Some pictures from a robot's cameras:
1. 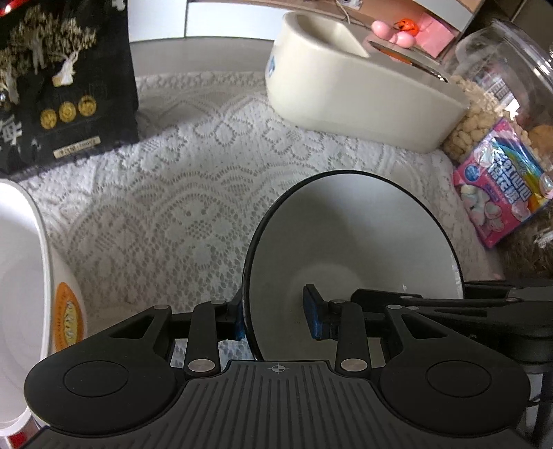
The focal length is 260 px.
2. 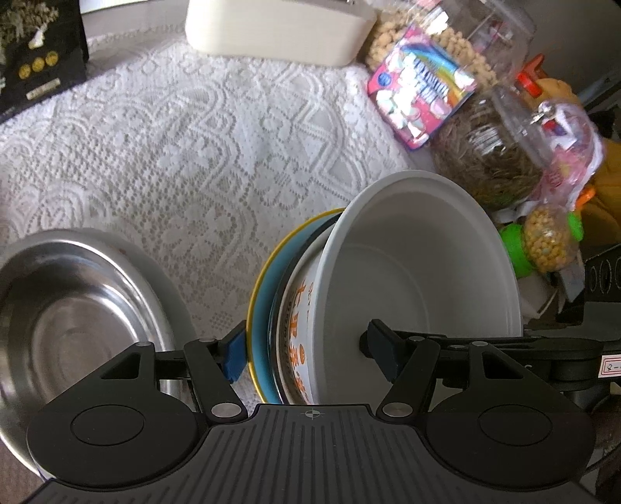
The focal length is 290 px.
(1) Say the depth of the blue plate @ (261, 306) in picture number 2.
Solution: 120 mm
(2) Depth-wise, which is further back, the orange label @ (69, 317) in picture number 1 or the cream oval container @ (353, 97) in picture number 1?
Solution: the cream oval container
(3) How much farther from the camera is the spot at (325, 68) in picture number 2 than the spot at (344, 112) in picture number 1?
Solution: 119 mm
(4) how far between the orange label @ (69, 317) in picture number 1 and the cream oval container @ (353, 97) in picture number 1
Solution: 281 mm
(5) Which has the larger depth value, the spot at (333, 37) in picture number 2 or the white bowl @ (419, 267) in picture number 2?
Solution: the spot at (333, 37) in picture number 2
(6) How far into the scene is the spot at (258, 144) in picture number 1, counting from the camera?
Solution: 240 mm
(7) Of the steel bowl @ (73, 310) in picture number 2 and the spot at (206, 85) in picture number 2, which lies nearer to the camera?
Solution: the steel bowl @ (73, 310) in picture number 2
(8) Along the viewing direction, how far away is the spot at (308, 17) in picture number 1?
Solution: 218 mm
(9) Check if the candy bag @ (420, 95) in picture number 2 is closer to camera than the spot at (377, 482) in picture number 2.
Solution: no
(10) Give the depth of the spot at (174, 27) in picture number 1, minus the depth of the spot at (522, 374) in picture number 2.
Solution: 906 mm
